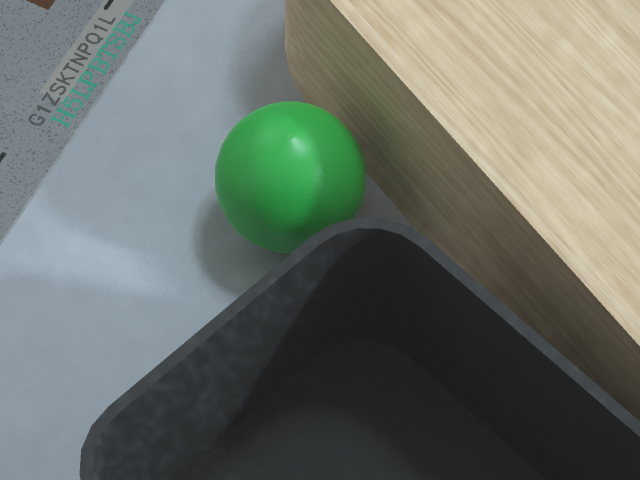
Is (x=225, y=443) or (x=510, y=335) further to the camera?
(x=225, y=443)

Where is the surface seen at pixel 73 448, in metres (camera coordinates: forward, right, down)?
(0.815, -0.089, 0.076)

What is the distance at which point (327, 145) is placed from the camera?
2.686 feet

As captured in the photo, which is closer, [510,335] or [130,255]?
[510,335]

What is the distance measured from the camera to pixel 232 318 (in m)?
0.747

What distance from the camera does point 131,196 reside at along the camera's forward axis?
0.870m

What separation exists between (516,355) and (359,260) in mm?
67

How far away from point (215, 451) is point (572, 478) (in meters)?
0.129

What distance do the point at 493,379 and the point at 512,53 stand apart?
0.558ft

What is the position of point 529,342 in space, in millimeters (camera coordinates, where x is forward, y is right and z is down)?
(744, 69, 34)

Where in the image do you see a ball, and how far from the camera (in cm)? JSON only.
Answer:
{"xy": [288, 175], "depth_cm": 81.2}

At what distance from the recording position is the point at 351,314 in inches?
32.16

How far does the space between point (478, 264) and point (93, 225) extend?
15.0 centimetres

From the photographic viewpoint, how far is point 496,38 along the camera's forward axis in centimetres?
90.5

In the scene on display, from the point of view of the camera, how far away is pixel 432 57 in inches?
35.44

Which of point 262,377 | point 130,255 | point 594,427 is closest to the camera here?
point 594,427

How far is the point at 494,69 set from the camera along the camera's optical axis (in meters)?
0.897

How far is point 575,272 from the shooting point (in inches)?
29.82
